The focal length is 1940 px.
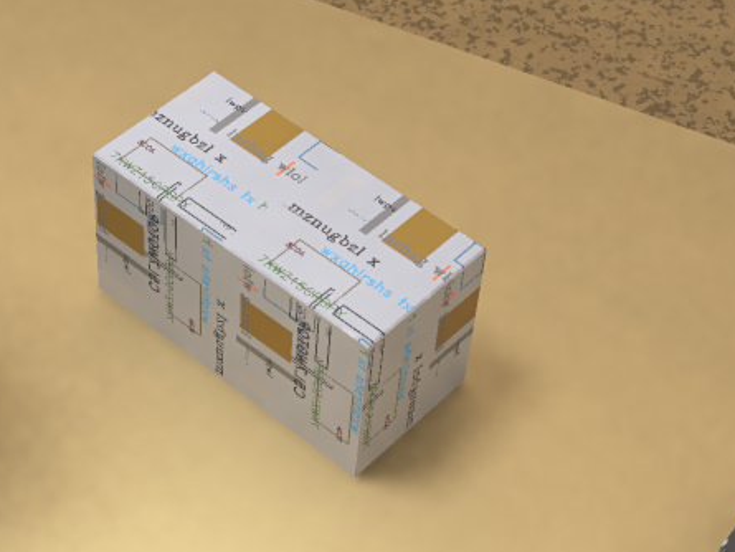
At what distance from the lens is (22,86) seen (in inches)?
31.15

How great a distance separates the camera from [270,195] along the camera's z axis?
66.0 centimetres

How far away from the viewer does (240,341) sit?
2.198 ft

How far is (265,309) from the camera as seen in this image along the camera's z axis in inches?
25.50

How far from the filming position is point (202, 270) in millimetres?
661

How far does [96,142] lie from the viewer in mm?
772

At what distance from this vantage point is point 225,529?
0.650 meters
